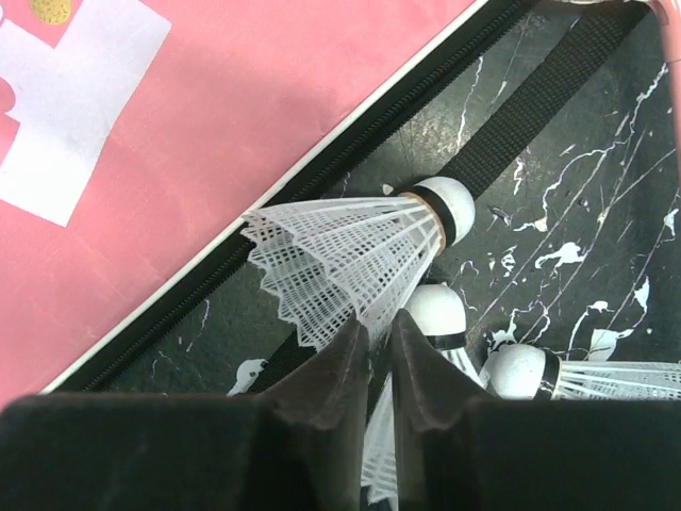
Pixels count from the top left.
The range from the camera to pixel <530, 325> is 7.7 inches.
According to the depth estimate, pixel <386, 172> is 7.2 inches from the camera.
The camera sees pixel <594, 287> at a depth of 7.5 inches.
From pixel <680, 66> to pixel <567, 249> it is 3.0 inches.
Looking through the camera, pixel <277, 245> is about 6.7 inches away.
